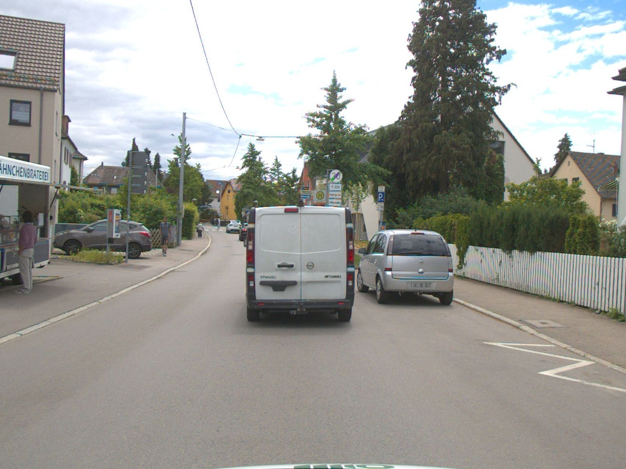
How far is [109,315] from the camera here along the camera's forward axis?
1166cm

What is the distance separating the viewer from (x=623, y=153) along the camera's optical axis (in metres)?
22.3

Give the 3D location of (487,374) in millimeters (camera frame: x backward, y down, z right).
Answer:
(-7123, 1501, 1967)

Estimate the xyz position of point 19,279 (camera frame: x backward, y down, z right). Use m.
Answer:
(-14.53, 0.98, -6.75)

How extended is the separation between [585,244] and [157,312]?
29.9ft

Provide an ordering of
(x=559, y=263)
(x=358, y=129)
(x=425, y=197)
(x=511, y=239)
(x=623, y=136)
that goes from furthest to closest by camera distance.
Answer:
(x=425, y=197) > (x=358, y=129) > (x=623, y=136) > (x=511, y=239) > (x=559, y=263)

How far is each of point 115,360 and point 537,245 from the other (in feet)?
38.0

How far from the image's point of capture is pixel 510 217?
17384mm

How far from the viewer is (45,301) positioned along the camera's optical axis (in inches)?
510

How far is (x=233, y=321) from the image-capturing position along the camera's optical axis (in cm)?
1054

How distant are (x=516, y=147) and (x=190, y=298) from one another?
47.4m

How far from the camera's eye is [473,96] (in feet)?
110

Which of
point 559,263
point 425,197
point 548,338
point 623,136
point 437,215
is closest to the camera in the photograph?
point 548,338

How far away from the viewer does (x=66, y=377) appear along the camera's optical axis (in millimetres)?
6747

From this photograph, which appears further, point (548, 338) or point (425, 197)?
point (425, 197)

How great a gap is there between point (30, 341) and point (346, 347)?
4459 mm

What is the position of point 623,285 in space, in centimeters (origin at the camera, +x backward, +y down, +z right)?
(-1185, 91, 582)

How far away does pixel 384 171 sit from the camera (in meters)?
29.5

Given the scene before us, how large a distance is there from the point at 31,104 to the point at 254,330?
29875 millimetres

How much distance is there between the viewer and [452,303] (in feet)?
46.6

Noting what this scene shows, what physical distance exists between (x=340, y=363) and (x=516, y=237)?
1100cm

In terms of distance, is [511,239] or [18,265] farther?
[511,239]

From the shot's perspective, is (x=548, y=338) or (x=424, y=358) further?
(x=548, y=338)
